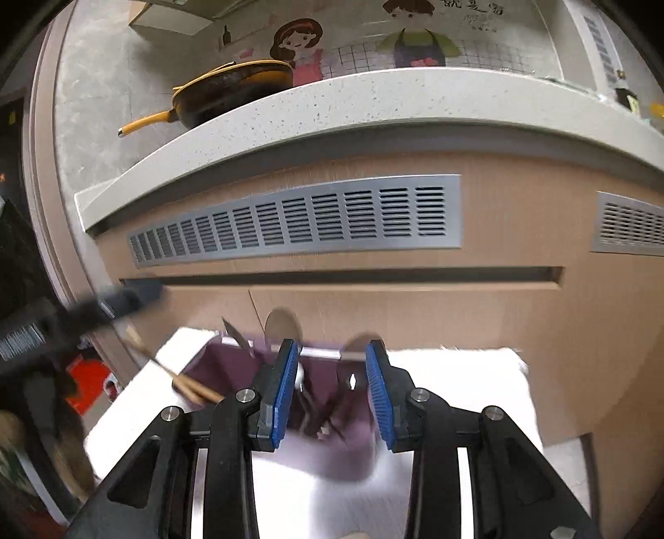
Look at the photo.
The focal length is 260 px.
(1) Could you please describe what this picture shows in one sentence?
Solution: A black gripper with blue-tipped fingers is positioned in front of a purple container of utensils on a white surface, with kitchen cabinets and a countertop behind it.
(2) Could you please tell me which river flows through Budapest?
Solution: The Danube
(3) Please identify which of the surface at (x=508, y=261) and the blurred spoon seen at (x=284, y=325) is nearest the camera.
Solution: the surface at (x=508, y=261)
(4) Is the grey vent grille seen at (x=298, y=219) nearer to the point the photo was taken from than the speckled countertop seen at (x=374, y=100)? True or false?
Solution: false
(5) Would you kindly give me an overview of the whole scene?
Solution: This is a kitchen scene with light wood-toned cabinets, metal vent grilles and a pale speckled countertop holding a dark pan. In front of the cabinets, a purple container with spoons and other utensils sits on a white covering. A black gripper with two blue-tipped fingers reaches in from the bottom, and another dark device appears blurred on the left.
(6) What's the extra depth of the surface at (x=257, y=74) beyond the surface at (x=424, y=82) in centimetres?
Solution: approximately 20.9cm
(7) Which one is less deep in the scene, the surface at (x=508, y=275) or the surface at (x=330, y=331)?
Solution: the surface at (x=508, y=275)
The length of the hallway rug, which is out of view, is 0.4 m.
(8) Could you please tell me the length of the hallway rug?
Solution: The hallway rug is 0.4 m long.
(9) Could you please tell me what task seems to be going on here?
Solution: The gripper seems to be handling utensils in or around a purple container.
